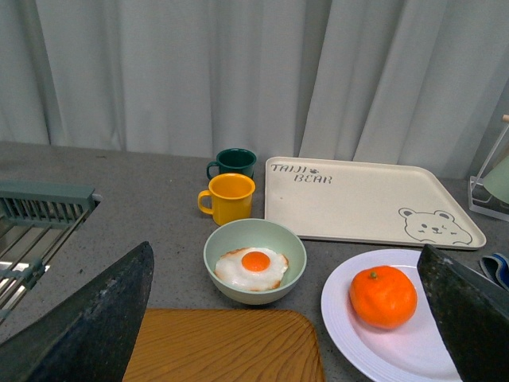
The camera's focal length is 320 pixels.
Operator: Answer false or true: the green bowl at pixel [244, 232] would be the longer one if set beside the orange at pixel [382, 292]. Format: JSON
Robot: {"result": "true"}
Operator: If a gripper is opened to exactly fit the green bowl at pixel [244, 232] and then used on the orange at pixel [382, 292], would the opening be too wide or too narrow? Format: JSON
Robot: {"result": "too wide"}
